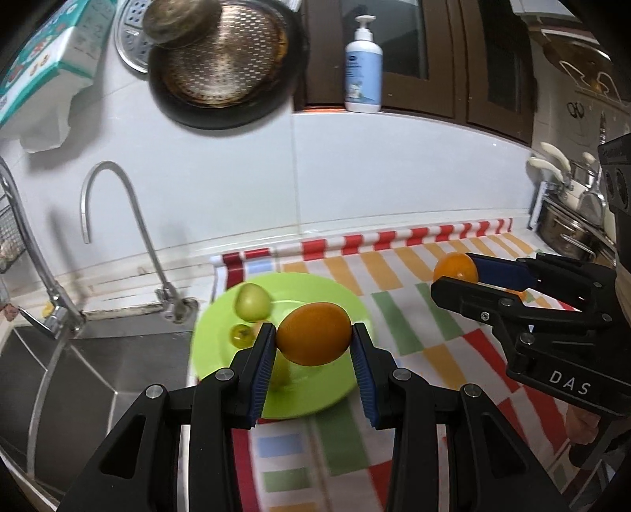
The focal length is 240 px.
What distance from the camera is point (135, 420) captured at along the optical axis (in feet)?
0.16

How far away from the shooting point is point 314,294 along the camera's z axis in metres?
0.34

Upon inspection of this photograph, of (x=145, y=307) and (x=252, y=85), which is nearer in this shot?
(x=252, y=85)

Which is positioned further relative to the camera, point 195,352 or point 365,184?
point 365,184

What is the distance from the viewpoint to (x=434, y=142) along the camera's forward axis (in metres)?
0.36

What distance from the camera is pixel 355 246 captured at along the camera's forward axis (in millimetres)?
435

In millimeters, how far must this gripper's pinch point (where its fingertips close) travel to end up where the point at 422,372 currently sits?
185

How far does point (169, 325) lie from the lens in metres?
0.33

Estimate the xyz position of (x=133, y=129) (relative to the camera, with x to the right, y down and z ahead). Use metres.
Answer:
(-0.274, -0.211, 0.248)

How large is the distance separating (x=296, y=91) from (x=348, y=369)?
0.42 m

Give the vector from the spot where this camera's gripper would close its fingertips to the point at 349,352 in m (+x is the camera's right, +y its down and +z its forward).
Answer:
(0.041, 0.060, 0.127)

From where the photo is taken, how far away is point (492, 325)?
9.4 cm

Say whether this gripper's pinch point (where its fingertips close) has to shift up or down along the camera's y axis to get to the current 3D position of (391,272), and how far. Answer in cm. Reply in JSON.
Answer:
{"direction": "up", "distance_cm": 2.6}

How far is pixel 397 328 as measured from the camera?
0.968ft

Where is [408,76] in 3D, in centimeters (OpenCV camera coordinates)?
(19.0, -38.0, 34.3)

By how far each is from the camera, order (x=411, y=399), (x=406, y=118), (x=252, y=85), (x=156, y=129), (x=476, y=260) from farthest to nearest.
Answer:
(x=406, y=118), (x=156, y=129), (x=252, y=85), (x=476, y=260), (x=411, y=399)

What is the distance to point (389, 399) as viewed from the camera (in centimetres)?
7.1

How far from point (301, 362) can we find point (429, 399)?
0.213 ft

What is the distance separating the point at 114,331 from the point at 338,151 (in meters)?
0.49

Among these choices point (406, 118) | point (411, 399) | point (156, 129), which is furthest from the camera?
point (406, 118)

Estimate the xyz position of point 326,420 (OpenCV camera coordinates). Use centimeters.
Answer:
(1.3, 14.8, 20.2)

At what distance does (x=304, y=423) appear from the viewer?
199 millimetres

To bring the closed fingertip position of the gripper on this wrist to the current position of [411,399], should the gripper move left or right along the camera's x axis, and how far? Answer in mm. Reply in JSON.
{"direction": "right", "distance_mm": 32}

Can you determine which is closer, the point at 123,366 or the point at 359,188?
the point at 123,366

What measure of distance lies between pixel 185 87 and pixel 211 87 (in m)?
0.04

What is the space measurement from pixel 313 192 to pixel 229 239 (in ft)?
0.53

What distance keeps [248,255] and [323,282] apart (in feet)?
0.45
